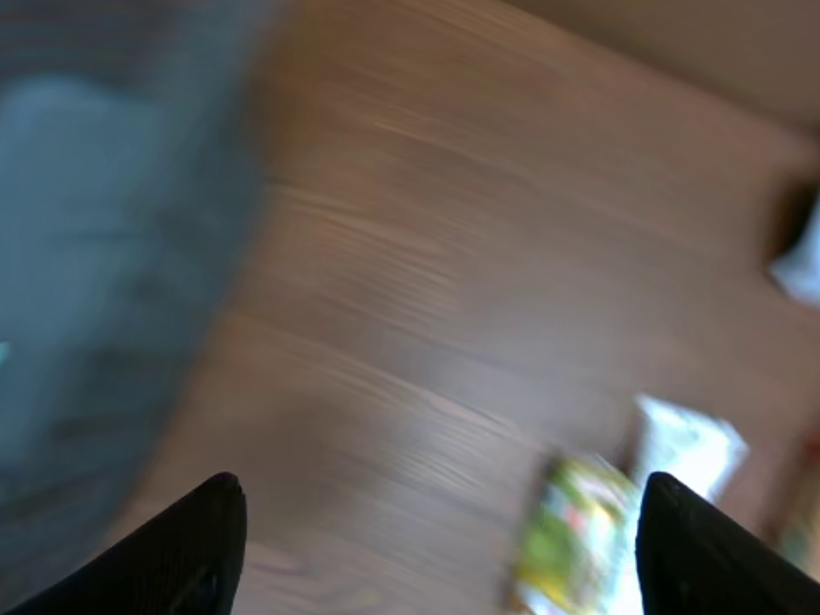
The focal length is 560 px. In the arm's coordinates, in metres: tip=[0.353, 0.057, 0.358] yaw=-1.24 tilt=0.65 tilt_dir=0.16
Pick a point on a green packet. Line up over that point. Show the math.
Green packet: pixel (574, 538)
Where the gripper would land: (371, 428)
Gap right in the picture ≈ 0.156 m
Gap up in the picture ≈ -0.080 m
Picture right, in the arm's axes = (cos(yaw), sin(yaw)) = (cos(-1.24), sin(-1.24)) = (0.325, -0.946)
Picture up, in the arm's axes = (-sin(yaw), cos(yaw)) = (0.946, 0.325)
Move = gap right · picture right + gap up · picture up = 0.156 · (0.325, -0.946) + (-0.080) · (0.946, 0.325) = (-0.025, -0.174) m
Goal = tip + move = (0.353, 0.057) + (-0.025, -0.174) = (0.328, -0.117) m
Length of the move = √((-0.025)² + (-0.174)²) = 0.176 m
Lined up already (within 0.02 m)? 0.176 ≥ 0.02, so no
